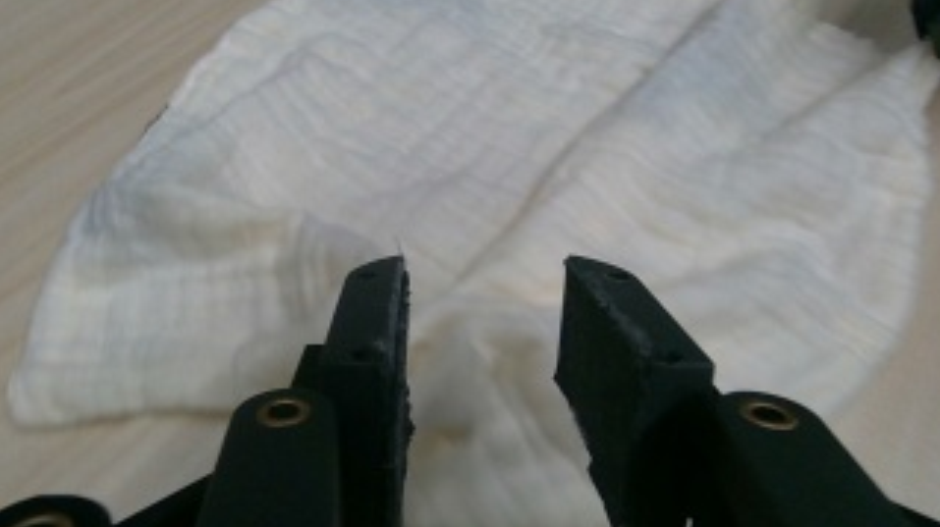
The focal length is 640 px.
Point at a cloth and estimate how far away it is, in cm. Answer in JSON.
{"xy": [502, 104], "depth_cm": 22.4}
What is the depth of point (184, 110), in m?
0.217
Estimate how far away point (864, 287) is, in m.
0.191
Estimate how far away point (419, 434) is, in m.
0.163
